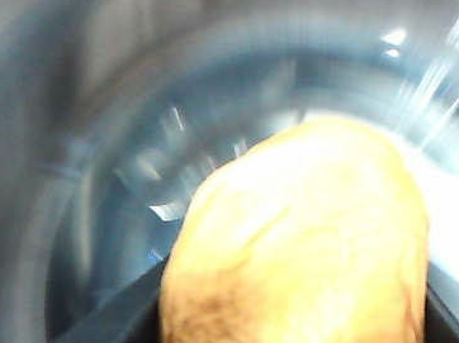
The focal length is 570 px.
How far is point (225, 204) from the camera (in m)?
0.096
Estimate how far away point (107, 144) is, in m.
0.203
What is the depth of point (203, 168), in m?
0.219
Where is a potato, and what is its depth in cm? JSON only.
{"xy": [293, 295], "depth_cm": 8.7}
